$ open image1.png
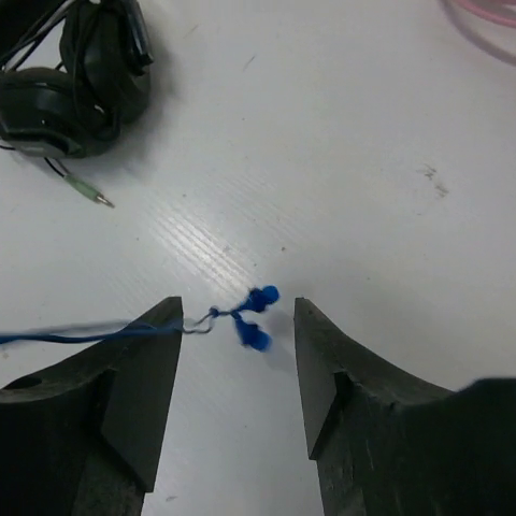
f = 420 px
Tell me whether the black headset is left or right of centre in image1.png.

Left.

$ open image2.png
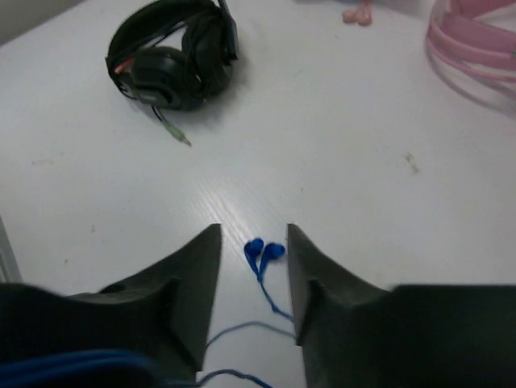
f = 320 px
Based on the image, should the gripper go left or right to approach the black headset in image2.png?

Left.

